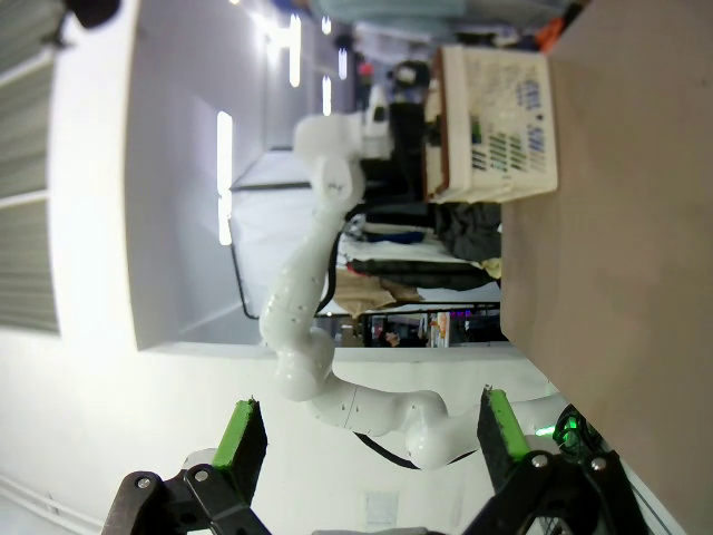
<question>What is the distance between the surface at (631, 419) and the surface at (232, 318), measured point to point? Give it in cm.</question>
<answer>I get 255.9 centimetres.</answer>
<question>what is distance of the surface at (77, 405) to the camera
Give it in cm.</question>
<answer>Close to 174.7 centimetres.</answer>
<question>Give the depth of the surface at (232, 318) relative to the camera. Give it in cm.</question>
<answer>I'd say 265.6 centimetres.</answer>
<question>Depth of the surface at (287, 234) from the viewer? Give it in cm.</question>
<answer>About 231.8 centimetres.</answer>
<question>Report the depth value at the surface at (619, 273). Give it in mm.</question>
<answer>Around 439 millimetres.</answer>
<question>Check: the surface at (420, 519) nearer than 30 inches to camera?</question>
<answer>no</answer>
